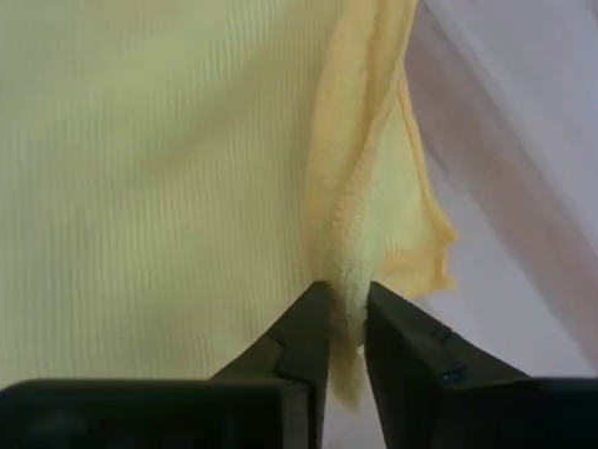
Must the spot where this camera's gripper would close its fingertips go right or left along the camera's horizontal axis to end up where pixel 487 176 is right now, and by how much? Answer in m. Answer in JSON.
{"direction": "right", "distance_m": 0.068}

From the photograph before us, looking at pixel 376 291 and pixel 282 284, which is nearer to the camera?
pixel 376 291

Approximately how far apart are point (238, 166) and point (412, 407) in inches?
3.80

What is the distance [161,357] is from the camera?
13.2cm

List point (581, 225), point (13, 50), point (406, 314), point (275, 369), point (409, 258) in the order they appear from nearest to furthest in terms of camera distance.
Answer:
point (275, 369) < point (406, 314) < point (13, 50) < point (409, 258) < point (581, 225)

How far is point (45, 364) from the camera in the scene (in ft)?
0.402

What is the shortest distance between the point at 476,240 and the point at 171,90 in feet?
0.426

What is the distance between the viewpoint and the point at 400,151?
0.500 feet

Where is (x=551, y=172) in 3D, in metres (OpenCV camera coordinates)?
(0.112, -0.023, 0.177)

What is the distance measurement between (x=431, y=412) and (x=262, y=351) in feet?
0.091

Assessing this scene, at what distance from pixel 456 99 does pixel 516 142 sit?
34 millimetres

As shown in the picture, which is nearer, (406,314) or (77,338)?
(406,314)

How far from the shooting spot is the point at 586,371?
0.180 metres

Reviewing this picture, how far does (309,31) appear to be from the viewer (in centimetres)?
14.5

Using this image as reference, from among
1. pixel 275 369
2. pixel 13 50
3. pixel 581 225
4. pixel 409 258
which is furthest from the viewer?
pixel 581 225

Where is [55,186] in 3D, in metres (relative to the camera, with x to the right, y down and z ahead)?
(-0.074, -0.012, 0.123)

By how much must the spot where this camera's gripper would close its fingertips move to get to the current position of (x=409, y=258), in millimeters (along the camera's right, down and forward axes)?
(30, -6, 42)

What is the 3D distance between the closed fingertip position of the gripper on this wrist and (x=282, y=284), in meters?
0.037

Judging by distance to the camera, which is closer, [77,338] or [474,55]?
[77,338]

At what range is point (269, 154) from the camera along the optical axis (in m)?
0.142

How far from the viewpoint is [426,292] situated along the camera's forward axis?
156 millimetres

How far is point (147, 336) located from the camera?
0.131 m

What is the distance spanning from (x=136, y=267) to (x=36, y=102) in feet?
0.190

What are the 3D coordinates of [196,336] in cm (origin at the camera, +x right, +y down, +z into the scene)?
(-3.4, 3.7, 13.5)

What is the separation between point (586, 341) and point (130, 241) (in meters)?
0.197

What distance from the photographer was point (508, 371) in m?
0.061

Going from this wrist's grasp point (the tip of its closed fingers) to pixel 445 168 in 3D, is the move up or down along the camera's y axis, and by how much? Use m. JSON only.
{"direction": "up", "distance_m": 0.041}
